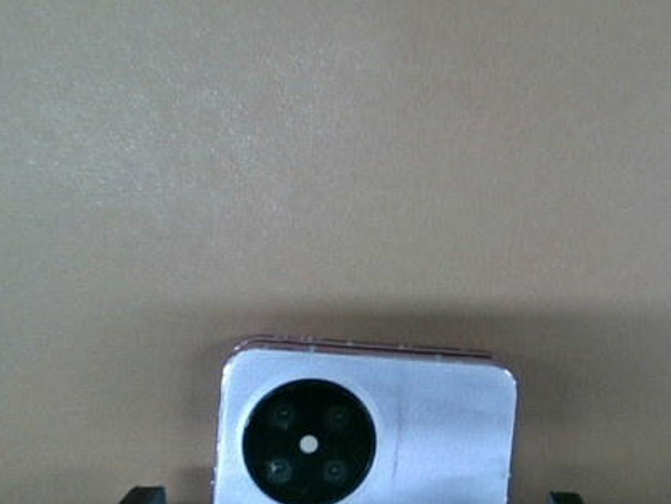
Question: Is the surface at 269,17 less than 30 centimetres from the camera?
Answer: Yes

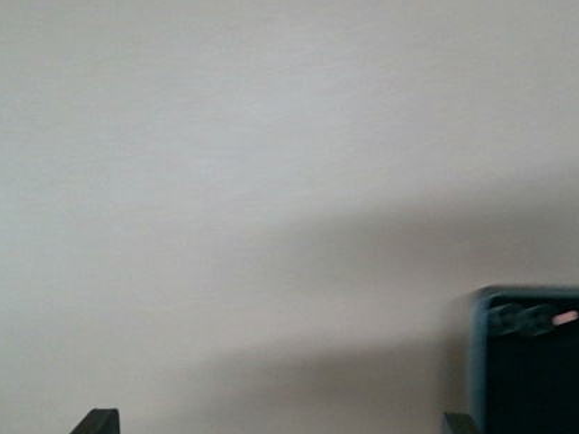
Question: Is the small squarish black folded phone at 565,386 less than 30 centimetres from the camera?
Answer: Yes

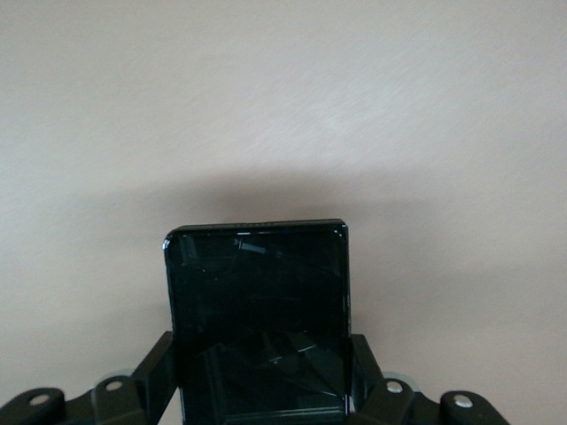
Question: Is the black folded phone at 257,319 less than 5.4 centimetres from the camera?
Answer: No

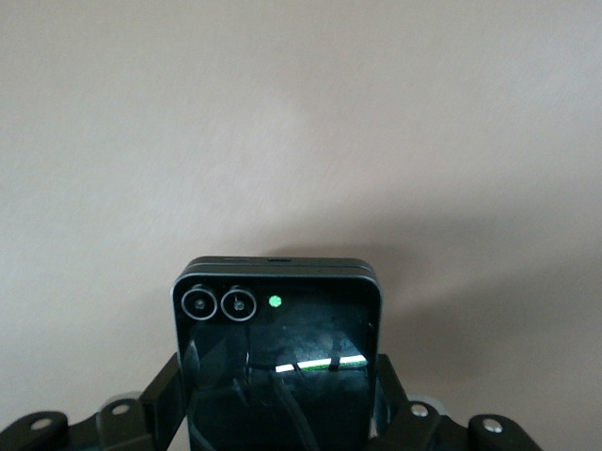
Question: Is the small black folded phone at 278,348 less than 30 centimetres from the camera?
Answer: Yes

